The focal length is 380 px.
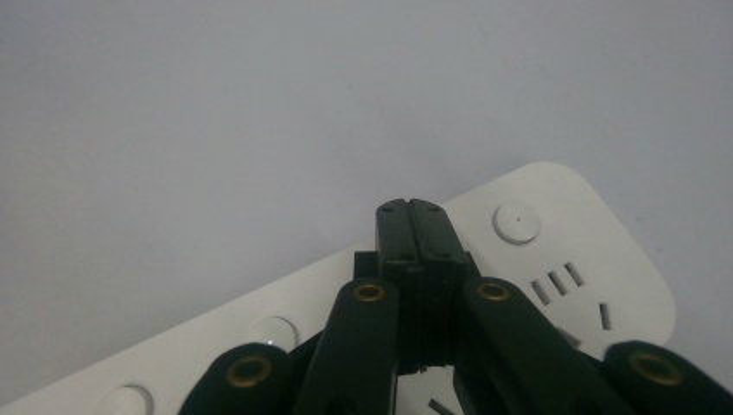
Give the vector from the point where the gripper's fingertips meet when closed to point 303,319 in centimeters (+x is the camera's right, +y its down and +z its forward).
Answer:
(-2.7, 2.3, -0.5)

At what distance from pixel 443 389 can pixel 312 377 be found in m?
0.056

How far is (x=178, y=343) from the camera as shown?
105mm

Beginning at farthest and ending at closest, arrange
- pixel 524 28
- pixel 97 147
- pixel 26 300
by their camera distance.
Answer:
pixel 524 28 > pixel 97 147 > pixel 26 300

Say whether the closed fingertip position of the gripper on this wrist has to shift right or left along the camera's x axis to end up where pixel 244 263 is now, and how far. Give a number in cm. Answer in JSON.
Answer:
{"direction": "left", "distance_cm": 5.6}

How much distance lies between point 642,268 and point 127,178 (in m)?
0.195

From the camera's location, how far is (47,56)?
0.188m

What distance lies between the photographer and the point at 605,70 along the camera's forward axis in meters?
0.184

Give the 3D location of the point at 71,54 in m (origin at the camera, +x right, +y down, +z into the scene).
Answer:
(-0.148, -0.078, 0.188)

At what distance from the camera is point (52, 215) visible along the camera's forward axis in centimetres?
15.4

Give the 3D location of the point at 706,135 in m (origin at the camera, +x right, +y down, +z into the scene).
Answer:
(0.155, -0.033, 0.169)

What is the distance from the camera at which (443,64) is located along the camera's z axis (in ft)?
0.609

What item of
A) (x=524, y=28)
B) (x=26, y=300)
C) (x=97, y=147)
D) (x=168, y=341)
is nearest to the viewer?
(x=168, y=341)

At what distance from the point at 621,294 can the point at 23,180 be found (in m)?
0.231

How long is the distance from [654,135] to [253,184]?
18.1 cm

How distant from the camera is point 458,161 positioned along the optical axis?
0.164 m

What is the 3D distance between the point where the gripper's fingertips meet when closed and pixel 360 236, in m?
0.040

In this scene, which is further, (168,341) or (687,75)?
(687,75)

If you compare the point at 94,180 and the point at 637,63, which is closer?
the point at 94,180

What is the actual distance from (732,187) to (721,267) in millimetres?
39

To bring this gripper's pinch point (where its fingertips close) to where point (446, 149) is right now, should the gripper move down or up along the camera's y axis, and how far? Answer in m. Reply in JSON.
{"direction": "up", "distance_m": 0.034}

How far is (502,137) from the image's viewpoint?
16.9 cm

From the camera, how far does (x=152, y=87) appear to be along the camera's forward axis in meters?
0.180

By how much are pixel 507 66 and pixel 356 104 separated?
7.8 centimetres

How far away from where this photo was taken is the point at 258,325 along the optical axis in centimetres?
10.6

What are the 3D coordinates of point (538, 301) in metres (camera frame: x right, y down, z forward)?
(0.051, 0.027, 0.109)

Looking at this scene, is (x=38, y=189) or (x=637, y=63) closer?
(x=38, y=189)
